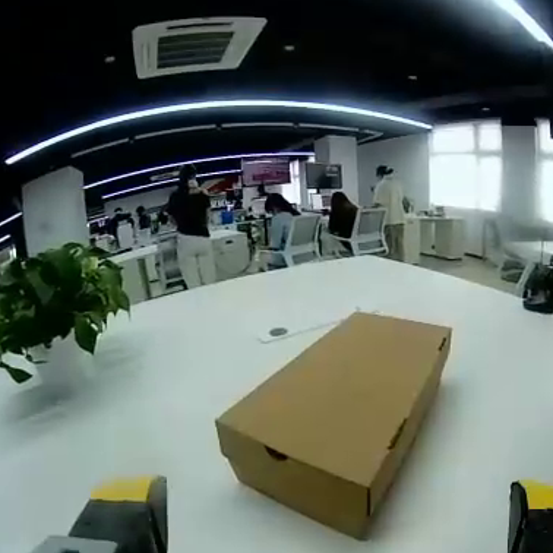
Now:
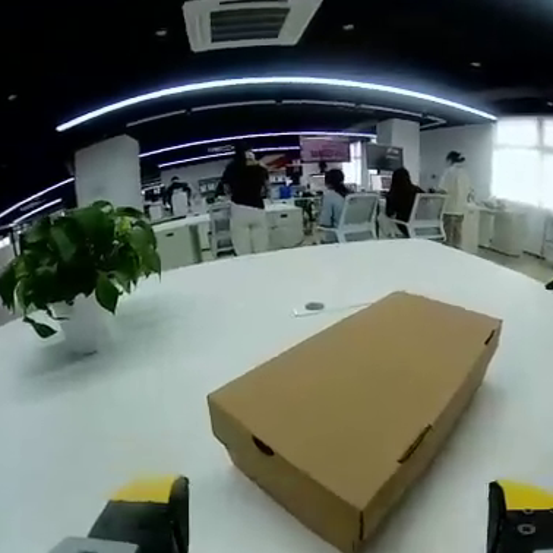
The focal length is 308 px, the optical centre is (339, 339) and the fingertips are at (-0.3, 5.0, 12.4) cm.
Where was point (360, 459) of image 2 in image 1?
[357, 450]
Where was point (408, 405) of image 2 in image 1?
[386, 406]
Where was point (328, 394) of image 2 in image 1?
[319, 406]
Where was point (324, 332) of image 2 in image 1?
[302, 356]
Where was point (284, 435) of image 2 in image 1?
[292, 441]
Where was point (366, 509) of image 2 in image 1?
[371, 486]
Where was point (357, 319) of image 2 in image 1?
[328, 341]
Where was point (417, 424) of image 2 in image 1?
[395, 420]
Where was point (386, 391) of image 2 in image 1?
[366, 397]
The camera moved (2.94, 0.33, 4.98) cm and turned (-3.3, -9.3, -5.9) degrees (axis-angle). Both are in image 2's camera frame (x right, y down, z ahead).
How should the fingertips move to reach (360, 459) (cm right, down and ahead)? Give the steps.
Match in image 1: (357, 450)
Lens distortion: small
Without the rotation = (357, 450) rotated by (3.3, 9.3, 5.9) degrees = (396, 436)
Parallax in x = 396 - 360 = 36 px
Pixels from centre = 396 - 339 = 57 px
Depth = (focal length * move right - pixels from centre * move ahead) / parallax = (308 * 2.94 - 57 * 4.98) / 36 = (905.52 - 283.86) / 36 = 621.66 / 36 = 17.3 cm
Right of the camera ~ 1.2 cm
Down from the camera ~ 7.1 cm
Offset = (right, down, depth) - fingertips = (1.2, 7.1, 17.3) - (-0.3, 5.0, 12.4) = (1.5, 2.1, 4.9) cm
Would closing now pinch that exact spot? no
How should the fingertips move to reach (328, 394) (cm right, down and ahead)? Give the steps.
Match in image 1: (319, 406)
Lens distortion: small
Without the rotation = (319, 406) rotated by (3.3, 9.3, 5.9) degrees = (363, 388)
Parallax in x = 363 - 328 = 35 px
Pixels from centre = 363 - 339 = 24 px
Depth = (focal length * move right - pixels from centre * move ahead) / parallax = (308 * 2.94 - 24 * 4.98) / 35 = (905.52 - 119.52) / 35 = 786 / 35 = 22.5 cm
Right of the camera = (x - centre x) * depth / focal length = (328 - 339) * 22.5 / 308 = -0.8 cm
Down from the camera = (y - centre y) * depth / focal length = (394 - 339) * 22.5 / 308 = 4.0 cm
Offset = (right, down, depth) - fingertips = (-0.8, 4.0, 22.5) - (-0.3, 5.0, 12.4) = (-0.5, -1.0, 10.1) cm
Would closing now pinch that exact spot? no
